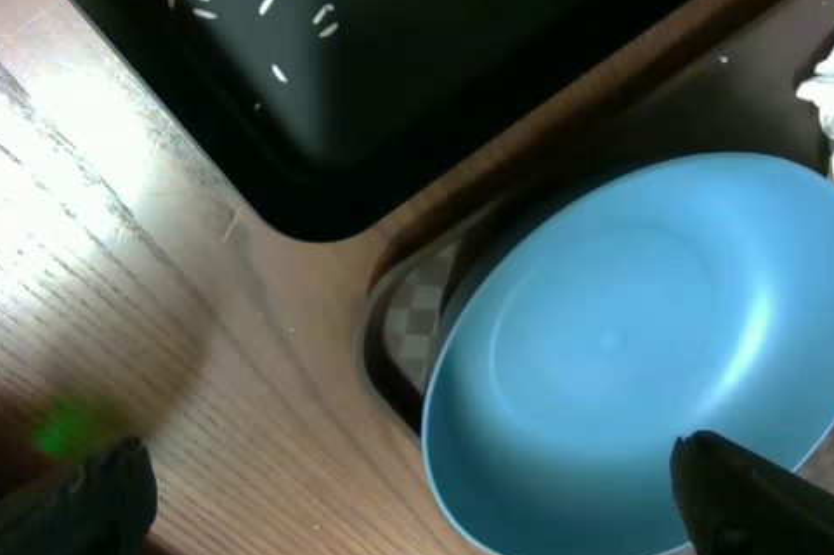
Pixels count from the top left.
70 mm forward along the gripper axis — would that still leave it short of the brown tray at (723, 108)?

yes

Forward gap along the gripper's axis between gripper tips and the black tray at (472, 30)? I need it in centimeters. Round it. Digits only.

15

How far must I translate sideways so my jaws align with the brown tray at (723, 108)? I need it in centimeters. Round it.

13 right

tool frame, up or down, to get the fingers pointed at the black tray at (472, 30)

up

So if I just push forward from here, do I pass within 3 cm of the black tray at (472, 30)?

no

